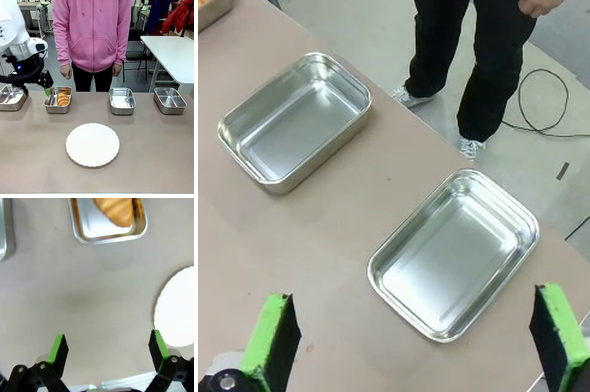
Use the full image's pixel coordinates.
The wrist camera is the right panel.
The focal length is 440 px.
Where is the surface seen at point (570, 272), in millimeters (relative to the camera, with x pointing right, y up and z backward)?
(225, -99, -520)

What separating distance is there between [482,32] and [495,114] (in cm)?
37.0

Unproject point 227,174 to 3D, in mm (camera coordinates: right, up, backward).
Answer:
(-224, 27, -556)

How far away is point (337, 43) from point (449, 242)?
150.2 centimetres

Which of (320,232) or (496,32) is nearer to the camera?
(320,232)

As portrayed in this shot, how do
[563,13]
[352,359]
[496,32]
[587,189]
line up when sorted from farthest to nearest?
[563,13] → [587,189] → [496,32] → [352,359]

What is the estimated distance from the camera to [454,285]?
1.672 feet

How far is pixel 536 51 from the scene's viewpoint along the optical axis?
71.69 inches

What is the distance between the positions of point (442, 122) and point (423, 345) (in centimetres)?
127.3

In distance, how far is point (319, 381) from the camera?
0.463 m

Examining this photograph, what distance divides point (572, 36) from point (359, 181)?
1761 mm

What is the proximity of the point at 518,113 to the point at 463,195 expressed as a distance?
1.265m

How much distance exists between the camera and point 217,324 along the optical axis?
1.579 ft

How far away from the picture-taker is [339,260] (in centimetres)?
51.9

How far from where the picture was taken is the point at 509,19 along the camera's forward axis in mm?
988

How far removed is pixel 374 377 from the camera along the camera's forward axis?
468 millimetres

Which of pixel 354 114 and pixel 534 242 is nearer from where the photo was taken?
pixel 534 242

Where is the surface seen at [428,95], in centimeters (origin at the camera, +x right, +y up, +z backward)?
(13.0, 37.9, -160.8)

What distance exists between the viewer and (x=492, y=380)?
469 mm

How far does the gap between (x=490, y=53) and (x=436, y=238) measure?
2.534 ft

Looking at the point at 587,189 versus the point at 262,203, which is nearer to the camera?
the point at 262,203

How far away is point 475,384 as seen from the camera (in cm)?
46.7

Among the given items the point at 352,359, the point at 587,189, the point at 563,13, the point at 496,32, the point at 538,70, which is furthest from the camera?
the point at 563,13
